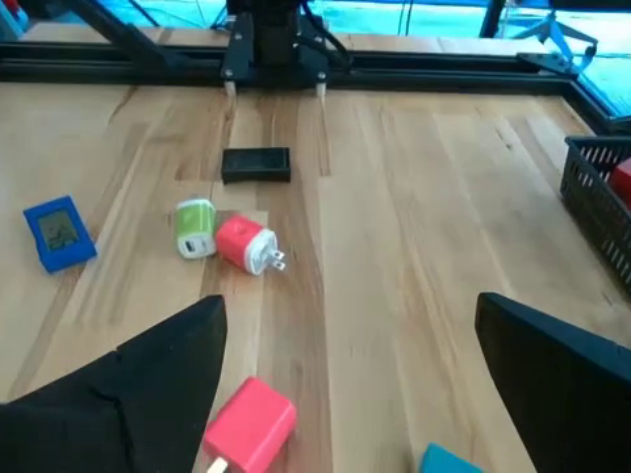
Please tell me the depth of point (109, 153) as seen from the camera. Tell me briefly.
40.8 cm or so.

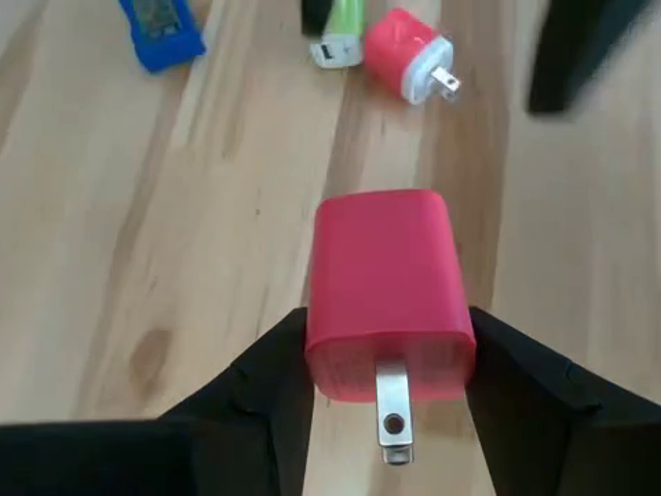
Please tell me the depth of point (127, 47) as seen from the camera. Tell me briefly.
25.8 cm or so.

